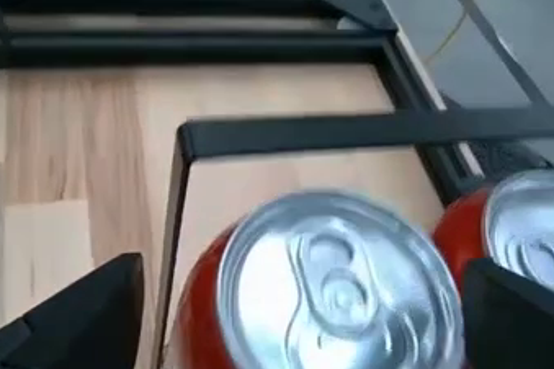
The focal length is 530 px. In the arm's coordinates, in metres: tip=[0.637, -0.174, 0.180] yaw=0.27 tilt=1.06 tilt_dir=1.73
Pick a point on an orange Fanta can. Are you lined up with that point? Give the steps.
Orange Fanta can: at (321, 320)
Spot straight below the gripper: (308, 279)
Offset right in the image ≈ 0.002 m
Offset up in the image ≈ -0.008 m
Image right, in the arm's axes = (cos(yaw), sin(yaw)) = (cos(0.27), sin(0.27)) = (0.964, 0.267)
Image up, in the arm's axes = (-sin(yaw), cos(yaw)) = (-0.267, 0.964)
Move = offset right × image right + offset up × image up = 0.002 × (0.964, 0.267) + (-0.008) × (-0.267, 0.964) = (0.004, -0.007) m
Goal = tip + move = (0.637, -0.174) + (0.004, -0.007) = (0.641, -0.181) m
Length of the move = √(0.004² + (-0.007)²) = 0.008 m
Lined up (within 0.02 m)? 0.008 < 0.02, so yes
